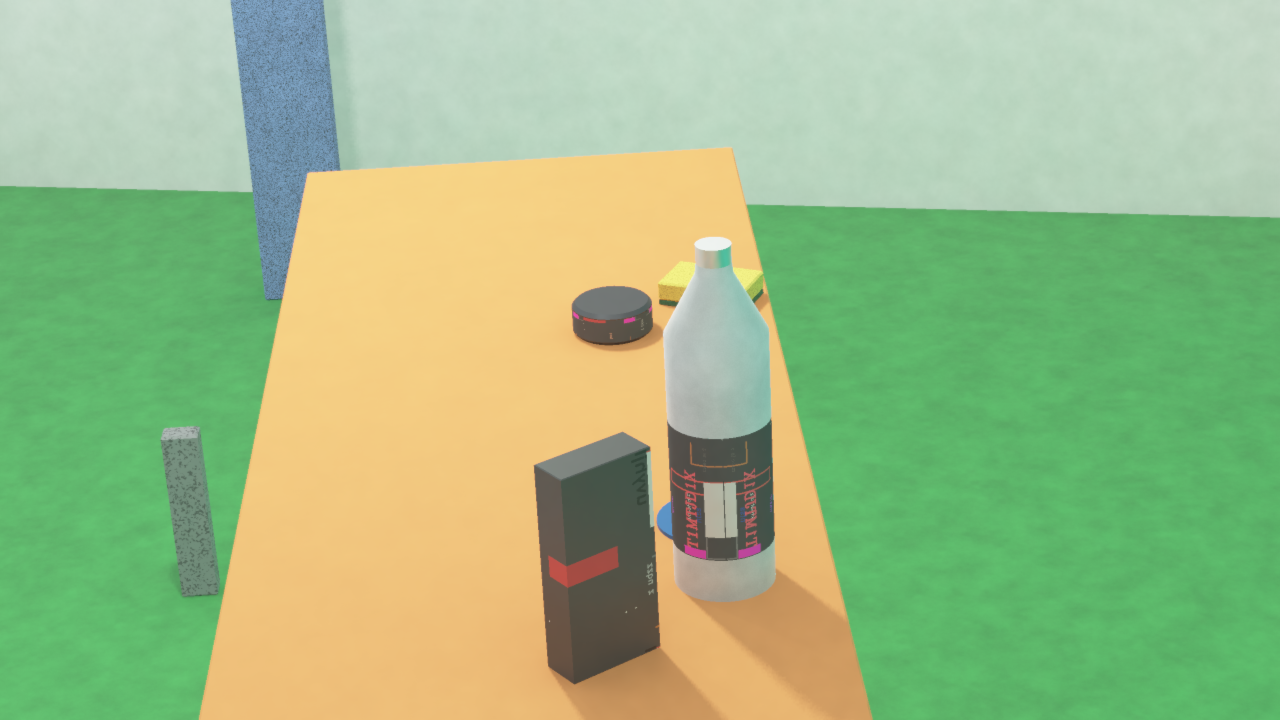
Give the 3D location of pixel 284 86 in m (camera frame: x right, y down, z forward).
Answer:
(-0.704, -0.541, 5.021)

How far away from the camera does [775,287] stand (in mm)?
5152

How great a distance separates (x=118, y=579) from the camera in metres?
4.168

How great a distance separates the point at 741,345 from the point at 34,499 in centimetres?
265.1

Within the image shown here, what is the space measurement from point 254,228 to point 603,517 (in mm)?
3692

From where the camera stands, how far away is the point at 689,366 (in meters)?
2.074

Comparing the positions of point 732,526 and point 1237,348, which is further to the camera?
point 1237,348

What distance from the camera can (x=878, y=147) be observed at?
5.471 metres

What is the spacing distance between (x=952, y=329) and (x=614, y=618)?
2.950m

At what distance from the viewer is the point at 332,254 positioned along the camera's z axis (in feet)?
9.581

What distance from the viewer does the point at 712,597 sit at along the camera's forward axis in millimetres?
2159

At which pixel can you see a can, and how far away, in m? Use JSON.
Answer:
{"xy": [612, 315], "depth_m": 2.638}

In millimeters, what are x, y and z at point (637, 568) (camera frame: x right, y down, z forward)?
(-2, 169, 2051)

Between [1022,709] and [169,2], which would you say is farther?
[169,2]

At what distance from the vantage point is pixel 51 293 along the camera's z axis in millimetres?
5300

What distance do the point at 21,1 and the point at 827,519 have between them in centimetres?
248.6

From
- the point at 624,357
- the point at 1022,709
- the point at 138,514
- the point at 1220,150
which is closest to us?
the point at 624,357

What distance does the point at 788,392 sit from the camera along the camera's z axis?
2.529m
